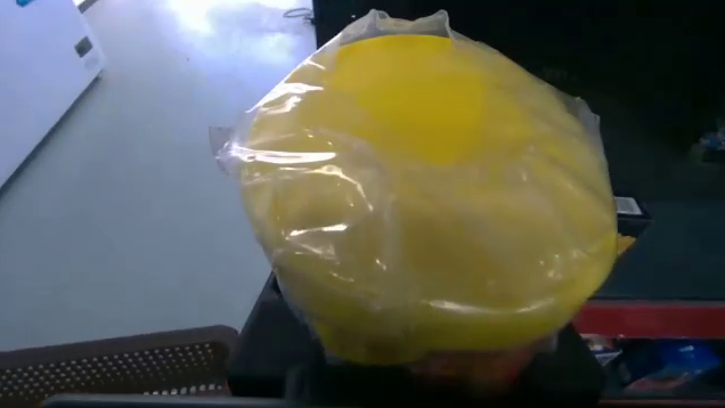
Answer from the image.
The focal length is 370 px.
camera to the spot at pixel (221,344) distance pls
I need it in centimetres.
Relative to the camera, the spot at pixel (221,344) sits at a depth of 42.7 centimetres.

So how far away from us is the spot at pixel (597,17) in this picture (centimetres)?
In camera coordinates, the spot at pixel (597,17) has a depth of 47.7 centimetres.

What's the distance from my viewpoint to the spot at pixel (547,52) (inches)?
From the viewpoint of this photo, the spot at pixel (547,52) is 20.1 inches away.

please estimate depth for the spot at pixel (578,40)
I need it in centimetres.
From the viewpoint of this photo, the spot at pixel (578,40) is 49.8 centimetres away.

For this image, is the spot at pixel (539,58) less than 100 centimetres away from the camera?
Yes

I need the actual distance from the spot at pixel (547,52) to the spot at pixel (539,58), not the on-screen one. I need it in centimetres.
The direct distance between the spot at pixel (547,52) and the spot at pixel (539,58) works out to 1.2 centimetres.

